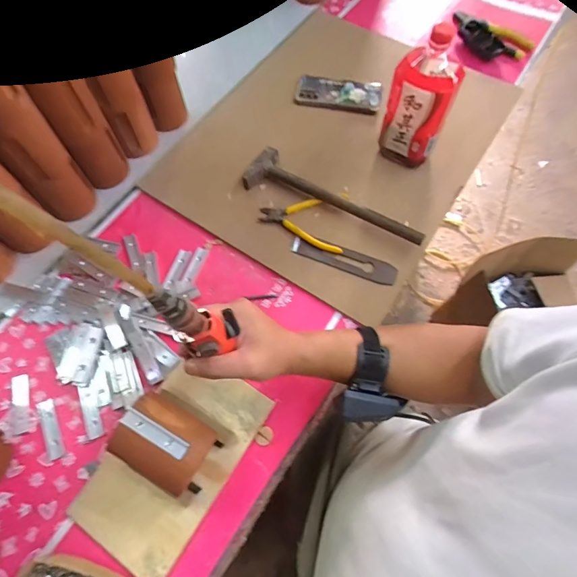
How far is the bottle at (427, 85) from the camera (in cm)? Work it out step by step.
Edges: (451, 24), (391, 160)
Real size across the view ≈ 23.2 cm
Size in the image = √((451 − 391)² + (160 − 24)²) = 149 px
Focal length ≈ 380 px
Distance = focal length × real size ÷ size in the image = 380 × 23.2 ÷ 149 = 59.2 cm
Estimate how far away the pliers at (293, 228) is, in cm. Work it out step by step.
Edges: (260, 209), (343, 250)
Real size across the view ≈ 15.3 cm
Size in the image = √((343 − 260)² + (250 − 209)²) = 93 px
Distance = focal length × real size ÷ size in the image = 380 × 15.3 ÷ 93 = 62.5 cm
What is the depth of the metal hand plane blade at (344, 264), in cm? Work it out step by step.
Edges: (293, 241), (396, 278)
Real size across the view ≈ 17.3 cm
Size in the image = √((396 − 293)² + (278 − 241)²) = 109 px
Distance = focal length × real size ÷ size in the image = 380 × 17.3 ÷ 109 = 60.3 cm
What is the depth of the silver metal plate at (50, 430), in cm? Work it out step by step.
Edges: (44, 400), (57, 460)
Real size across the view ≈ 8.2 cm
Size in the image = √((57 − 44)² + (460 − 400)²) = 61 px
Distance = focal length × real size ÷ size in the image = 380 × 8.2 ÷ 61 = 51.1 cm
